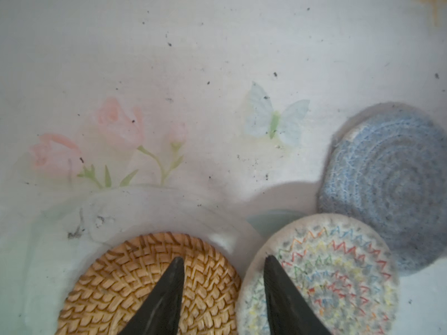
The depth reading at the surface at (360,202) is 124 millimetres.
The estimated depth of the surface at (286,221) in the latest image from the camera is 122 millimetres.
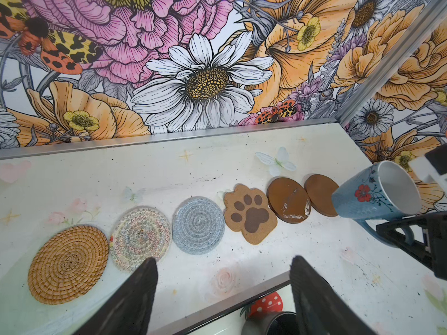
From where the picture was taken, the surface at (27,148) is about 414 millimetres away.
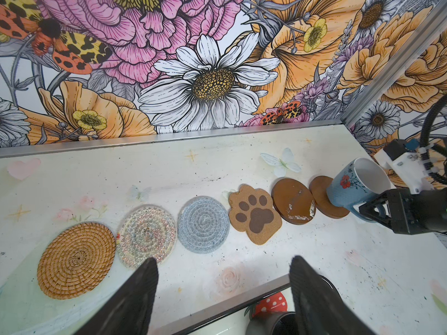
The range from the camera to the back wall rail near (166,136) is 517 millimetres.
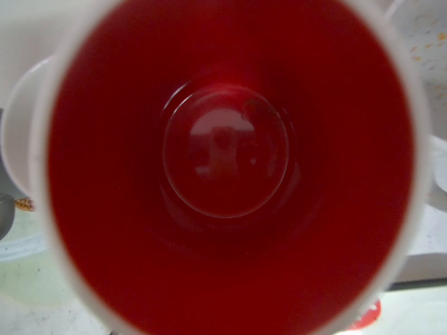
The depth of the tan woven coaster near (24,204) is 204 millimetres.
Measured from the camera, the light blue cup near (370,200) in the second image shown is 287 millimetres away.
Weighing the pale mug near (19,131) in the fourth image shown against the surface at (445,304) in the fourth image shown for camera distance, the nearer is the pale mug near (19,131) in the fourth image shown.
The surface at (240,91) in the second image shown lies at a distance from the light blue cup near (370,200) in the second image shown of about 359 millimetres.
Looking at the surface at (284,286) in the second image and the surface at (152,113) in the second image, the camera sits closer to the surface at (284,286) in the second image.
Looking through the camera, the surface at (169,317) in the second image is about 302 millimetres away.
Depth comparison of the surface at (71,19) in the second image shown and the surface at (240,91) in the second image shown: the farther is the surface at (240,91) in the second image shown.
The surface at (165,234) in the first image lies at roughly 110 millimetres from the camera.
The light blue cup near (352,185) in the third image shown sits 381 millimetres from the camera.
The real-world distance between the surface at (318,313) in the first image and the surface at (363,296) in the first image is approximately 30 millimetres.
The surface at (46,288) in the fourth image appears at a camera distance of 201 millimetres.
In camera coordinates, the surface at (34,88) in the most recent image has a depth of 121 millimetres.
